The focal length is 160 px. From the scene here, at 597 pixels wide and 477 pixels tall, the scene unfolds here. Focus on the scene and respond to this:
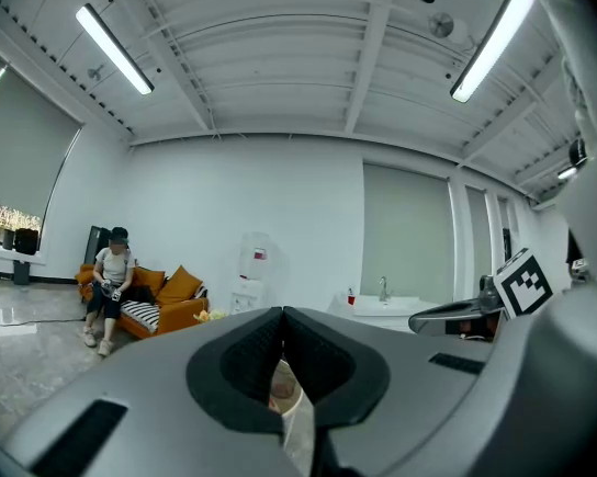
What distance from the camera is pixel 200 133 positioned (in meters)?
1.824

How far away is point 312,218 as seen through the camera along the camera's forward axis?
1785 mm

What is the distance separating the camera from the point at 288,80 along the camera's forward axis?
4.192 feet

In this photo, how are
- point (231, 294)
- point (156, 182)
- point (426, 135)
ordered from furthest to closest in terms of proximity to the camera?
point (156, 182) > point (426, 135) > point (231, 294)

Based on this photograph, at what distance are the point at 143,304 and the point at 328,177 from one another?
2442 mm

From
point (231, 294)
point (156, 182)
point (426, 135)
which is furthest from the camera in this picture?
point (156, 182)

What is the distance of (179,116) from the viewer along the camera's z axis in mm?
1658

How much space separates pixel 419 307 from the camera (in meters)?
1.449

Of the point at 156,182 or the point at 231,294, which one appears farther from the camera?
the point at 156,182

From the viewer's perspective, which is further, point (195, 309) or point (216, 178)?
point (216, 178)

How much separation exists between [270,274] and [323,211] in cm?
88.5

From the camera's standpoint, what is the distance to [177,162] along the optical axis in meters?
1.913

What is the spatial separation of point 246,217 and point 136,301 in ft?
4.932

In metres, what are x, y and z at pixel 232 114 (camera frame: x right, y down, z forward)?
(-0.849, -1.635, 1.733)

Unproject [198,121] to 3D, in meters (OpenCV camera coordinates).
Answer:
(-1.258, -1.492, 1.582)

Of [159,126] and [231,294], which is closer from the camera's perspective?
[231,294]

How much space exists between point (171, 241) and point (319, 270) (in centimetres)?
182.6

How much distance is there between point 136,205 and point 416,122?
404.4cm

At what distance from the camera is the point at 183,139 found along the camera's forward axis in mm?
1974

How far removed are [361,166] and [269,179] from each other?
1129mm

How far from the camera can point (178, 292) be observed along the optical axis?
58.07 inches

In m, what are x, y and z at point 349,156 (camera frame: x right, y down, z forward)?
(0.647, -1.002, 1.880)

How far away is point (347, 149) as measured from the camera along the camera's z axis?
6.212 ft
